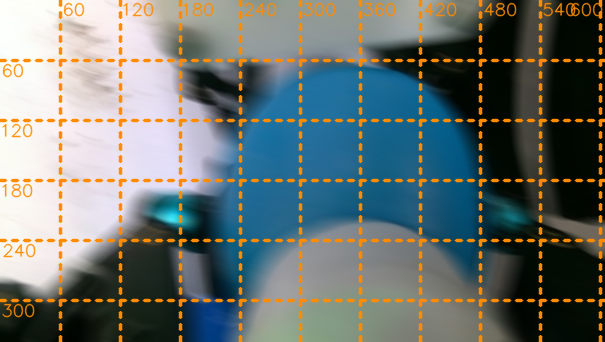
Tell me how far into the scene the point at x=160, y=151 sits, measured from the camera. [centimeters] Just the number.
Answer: 26.2
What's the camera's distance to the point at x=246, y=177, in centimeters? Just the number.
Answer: 8.2
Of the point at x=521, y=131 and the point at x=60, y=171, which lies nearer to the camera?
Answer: point at x=60, y=171
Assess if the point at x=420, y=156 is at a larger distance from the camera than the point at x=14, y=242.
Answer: Nope
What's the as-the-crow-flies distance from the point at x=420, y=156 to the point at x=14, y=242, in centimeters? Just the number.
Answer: 38.0
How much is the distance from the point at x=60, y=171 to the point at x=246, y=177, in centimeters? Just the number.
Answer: 27.3
